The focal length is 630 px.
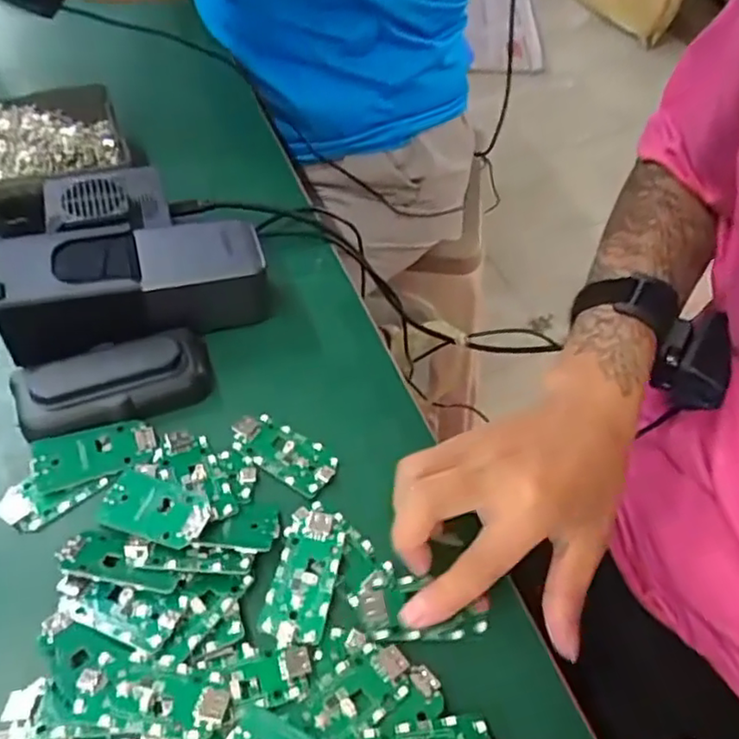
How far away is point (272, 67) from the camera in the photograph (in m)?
0.634

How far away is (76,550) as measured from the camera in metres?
0.316

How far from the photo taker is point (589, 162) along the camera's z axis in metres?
1.668

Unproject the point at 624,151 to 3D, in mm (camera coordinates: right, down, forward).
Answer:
(670, -572, 1653)

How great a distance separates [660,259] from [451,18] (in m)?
0.391

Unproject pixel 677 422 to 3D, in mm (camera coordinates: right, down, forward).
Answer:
(205, 35, 420)

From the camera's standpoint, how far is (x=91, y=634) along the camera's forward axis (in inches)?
11.41

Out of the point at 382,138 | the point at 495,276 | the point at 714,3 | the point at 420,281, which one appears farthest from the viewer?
the point at 714,3

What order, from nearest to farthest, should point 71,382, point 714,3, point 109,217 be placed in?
point 71,382
point 109,217
point 714,3

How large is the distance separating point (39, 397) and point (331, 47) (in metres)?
0.442

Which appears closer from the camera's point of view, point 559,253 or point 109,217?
point 109,217

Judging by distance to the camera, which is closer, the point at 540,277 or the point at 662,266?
the point at 662,266

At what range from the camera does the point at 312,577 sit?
0.316 m

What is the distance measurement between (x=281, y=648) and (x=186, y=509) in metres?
0.083

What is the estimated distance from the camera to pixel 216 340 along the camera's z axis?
41.4 cm

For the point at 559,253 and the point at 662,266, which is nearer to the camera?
the point at 662,266

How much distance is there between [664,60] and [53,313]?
86.40 inches

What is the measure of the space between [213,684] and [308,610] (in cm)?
5.4

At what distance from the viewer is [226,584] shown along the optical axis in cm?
31.2

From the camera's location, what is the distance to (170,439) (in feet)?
1.183

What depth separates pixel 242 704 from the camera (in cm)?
27.3

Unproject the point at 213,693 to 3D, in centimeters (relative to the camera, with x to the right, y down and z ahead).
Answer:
(-6.7, 13.9, 27.0)

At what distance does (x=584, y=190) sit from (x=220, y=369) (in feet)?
4.559
